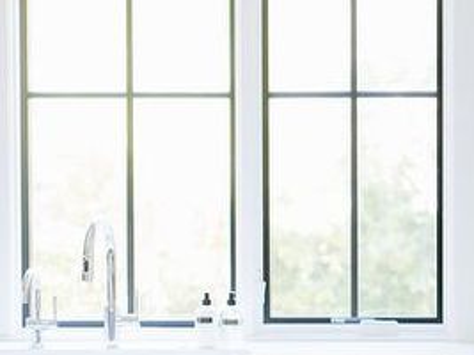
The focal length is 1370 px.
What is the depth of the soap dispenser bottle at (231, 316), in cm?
420.3
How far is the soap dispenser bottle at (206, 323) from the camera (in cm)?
417.6
